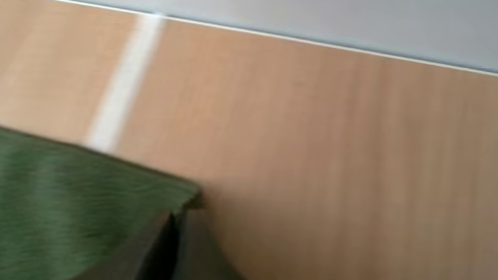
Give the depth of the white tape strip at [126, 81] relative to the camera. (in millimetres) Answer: It's roughly 170 millimetres from the lens.
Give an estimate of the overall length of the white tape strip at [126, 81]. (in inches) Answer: Roughly 2.6 inches.
